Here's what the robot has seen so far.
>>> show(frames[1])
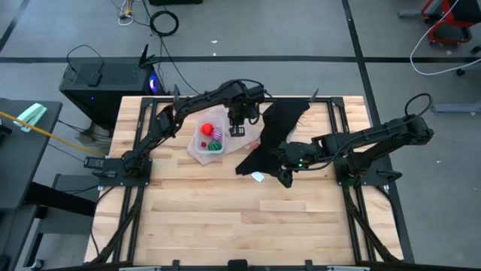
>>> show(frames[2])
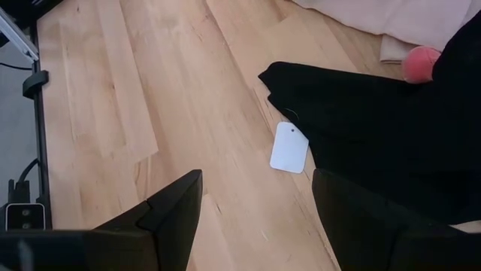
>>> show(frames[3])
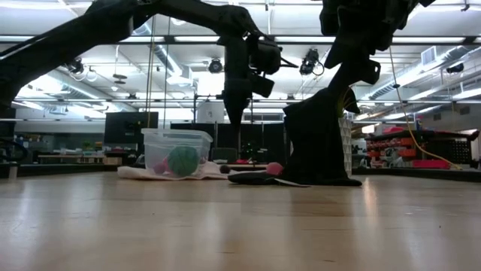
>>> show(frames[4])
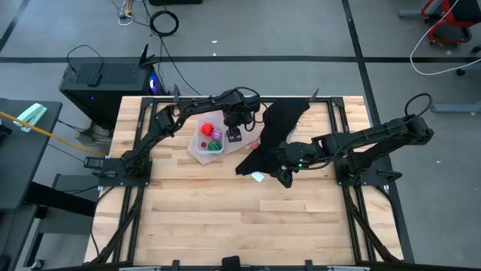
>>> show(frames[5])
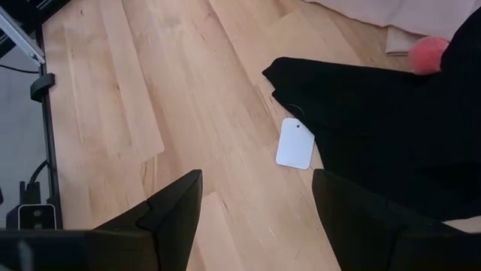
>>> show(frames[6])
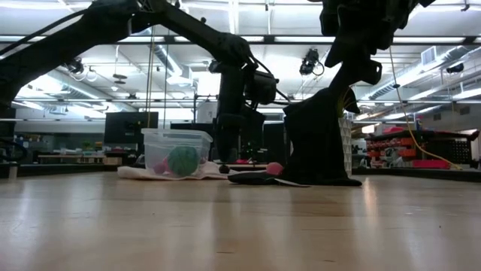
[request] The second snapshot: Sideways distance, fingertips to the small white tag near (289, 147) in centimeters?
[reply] right 4.4 cm
